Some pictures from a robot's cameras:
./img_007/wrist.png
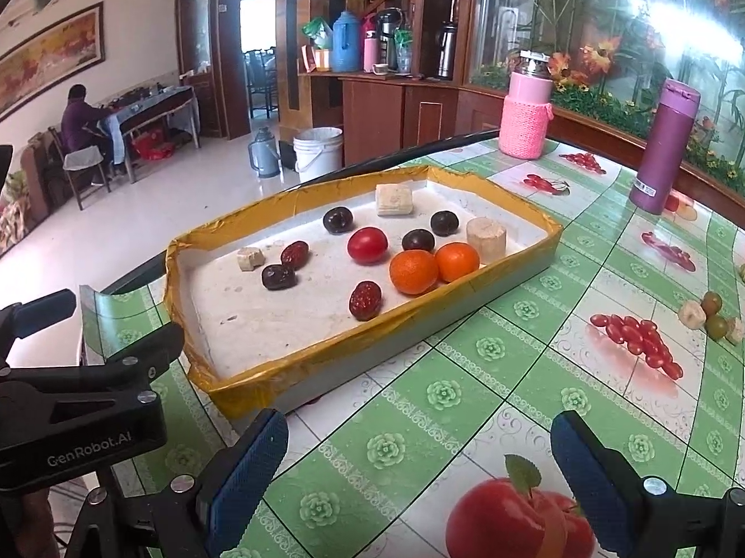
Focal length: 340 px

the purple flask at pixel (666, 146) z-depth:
0.358 m
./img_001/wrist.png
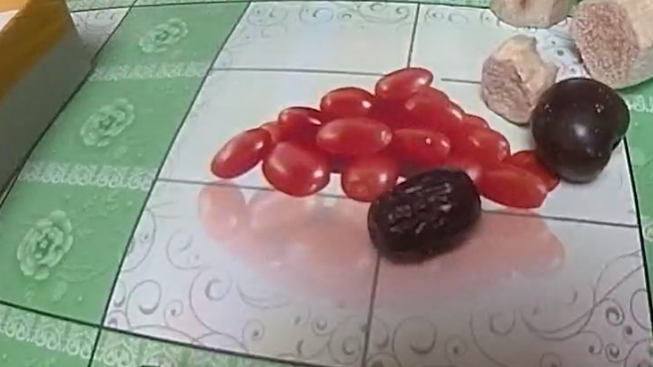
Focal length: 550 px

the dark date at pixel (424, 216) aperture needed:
0.027 m
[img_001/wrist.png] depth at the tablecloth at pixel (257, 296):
0.126 m
